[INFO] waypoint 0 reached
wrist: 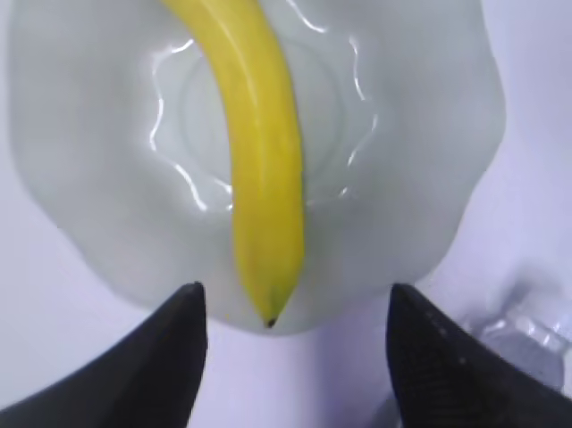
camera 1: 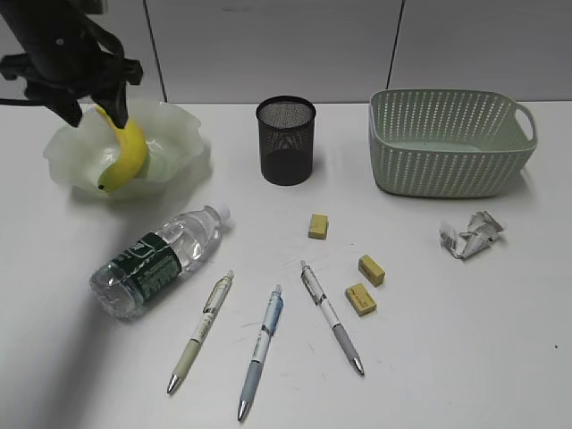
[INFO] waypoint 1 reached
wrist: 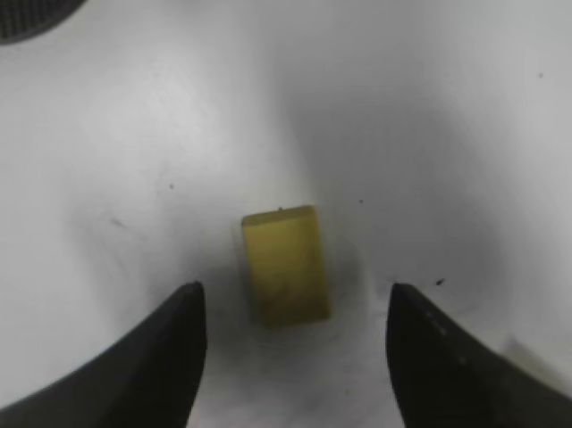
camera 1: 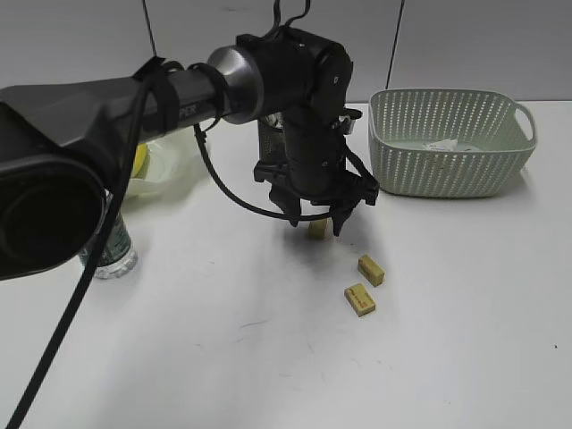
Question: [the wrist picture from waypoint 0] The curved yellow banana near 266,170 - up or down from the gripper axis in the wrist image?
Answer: Move the hand up.

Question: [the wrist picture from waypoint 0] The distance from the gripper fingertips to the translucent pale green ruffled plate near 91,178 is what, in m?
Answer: Distance is 0.141 m.

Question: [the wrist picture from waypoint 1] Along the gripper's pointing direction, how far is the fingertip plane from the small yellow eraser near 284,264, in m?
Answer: Looks like 0.016 m.

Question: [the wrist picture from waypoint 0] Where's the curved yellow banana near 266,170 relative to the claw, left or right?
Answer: Left, no doubt.

